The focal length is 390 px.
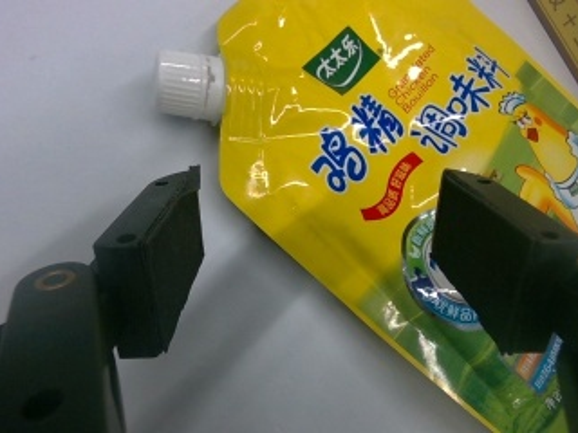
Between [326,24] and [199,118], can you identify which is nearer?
[199,118]

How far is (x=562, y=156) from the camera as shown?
0.515 ft

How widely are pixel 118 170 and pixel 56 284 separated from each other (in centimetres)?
7.0

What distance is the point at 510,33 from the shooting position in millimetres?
196

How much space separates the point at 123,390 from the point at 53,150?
0.078m

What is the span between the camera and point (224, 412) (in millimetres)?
120

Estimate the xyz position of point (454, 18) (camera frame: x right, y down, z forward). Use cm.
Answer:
(7.4, -8.9, 17.3)

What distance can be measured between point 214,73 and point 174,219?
0.062 m

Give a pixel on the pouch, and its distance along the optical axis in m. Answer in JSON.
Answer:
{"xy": [416, 163], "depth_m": 0.146}

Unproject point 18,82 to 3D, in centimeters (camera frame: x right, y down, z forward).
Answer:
(-8.8, -4.4, 12.9)

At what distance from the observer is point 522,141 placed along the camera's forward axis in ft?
0.503

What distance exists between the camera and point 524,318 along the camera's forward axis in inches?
2.82

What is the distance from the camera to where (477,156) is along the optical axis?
0.147 metres

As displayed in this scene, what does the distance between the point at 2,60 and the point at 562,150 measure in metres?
0.210

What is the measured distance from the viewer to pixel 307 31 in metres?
0.152

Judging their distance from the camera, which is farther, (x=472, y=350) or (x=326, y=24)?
(x=326, y=24)

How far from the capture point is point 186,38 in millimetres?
149

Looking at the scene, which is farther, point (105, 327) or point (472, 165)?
point (472, 165)
